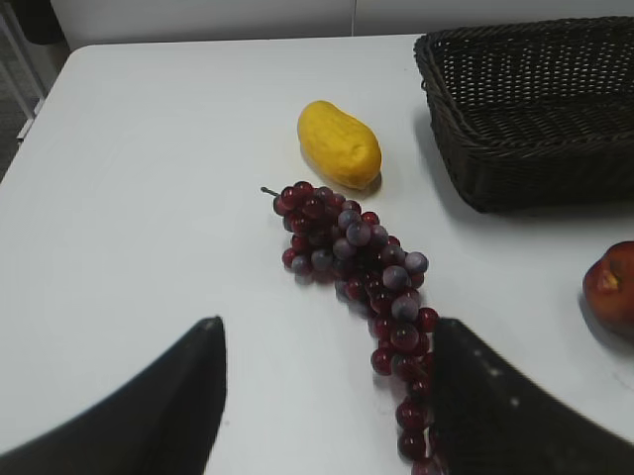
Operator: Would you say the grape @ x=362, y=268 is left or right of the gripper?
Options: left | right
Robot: right
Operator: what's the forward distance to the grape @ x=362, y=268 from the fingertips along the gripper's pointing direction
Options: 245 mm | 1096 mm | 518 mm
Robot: 245 mm
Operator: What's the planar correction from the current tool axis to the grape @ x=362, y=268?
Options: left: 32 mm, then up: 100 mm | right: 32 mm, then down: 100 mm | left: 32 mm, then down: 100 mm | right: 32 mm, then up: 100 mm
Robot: right: 32 mm, then down: 100 mm
